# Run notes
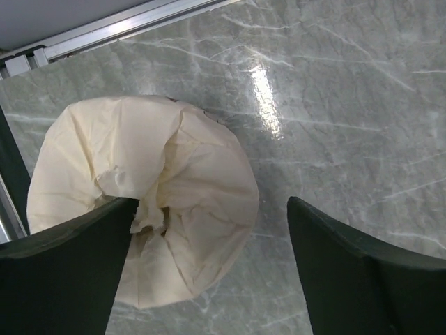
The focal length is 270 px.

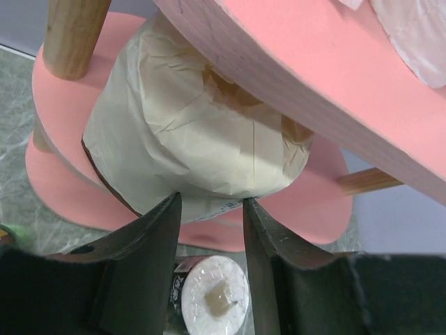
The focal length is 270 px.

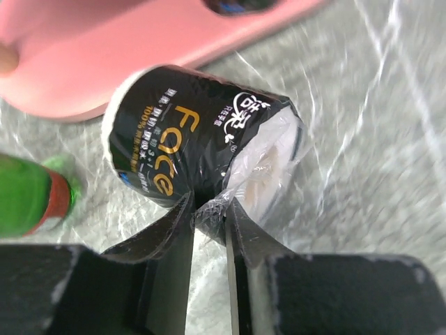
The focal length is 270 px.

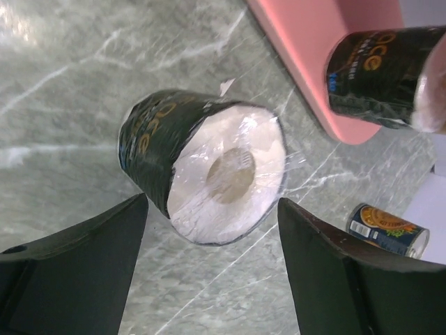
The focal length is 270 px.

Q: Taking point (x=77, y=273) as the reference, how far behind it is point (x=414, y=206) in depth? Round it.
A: 62 cm.
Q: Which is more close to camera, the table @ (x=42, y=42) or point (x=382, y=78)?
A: The table @ (x=42, y=42).
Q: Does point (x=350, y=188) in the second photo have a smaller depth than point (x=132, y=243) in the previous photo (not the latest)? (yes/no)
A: No.
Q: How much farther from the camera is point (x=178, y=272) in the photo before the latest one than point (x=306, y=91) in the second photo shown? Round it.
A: 2 cm.
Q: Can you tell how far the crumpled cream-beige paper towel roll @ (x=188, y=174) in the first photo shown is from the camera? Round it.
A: 12 cm.
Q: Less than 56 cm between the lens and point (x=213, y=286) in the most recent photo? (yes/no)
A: Yes.
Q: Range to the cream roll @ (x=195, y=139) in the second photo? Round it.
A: 12 cm.
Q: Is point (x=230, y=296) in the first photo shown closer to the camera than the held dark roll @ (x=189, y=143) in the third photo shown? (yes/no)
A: No.
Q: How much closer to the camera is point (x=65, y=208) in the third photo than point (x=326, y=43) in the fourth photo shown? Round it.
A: 5 cm.
